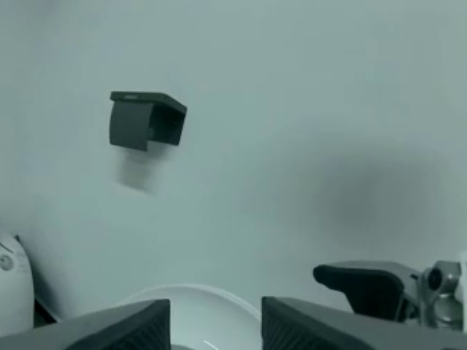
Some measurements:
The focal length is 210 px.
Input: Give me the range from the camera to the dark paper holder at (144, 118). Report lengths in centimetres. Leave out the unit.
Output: 45.0
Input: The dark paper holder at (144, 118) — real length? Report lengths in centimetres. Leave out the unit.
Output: 19.0
